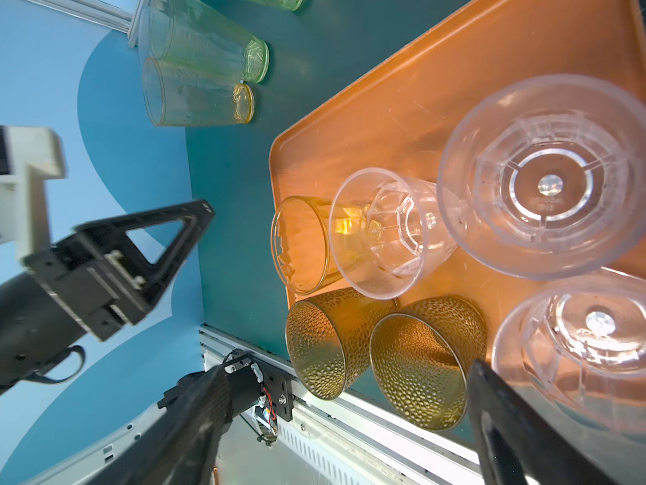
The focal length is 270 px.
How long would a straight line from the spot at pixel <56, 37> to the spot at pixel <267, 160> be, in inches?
22.9 inches
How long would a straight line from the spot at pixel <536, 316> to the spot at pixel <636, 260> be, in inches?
2.5 inches
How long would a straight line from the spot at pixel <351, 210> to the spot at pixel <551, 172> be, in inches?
5.6 inches
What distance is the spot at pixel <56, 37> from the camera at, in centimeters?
59.4 centimeters
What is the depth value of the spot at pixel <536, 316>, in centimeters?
16.7 centimeters
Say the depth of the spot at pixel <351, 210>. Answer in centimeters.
21.9 centimeters
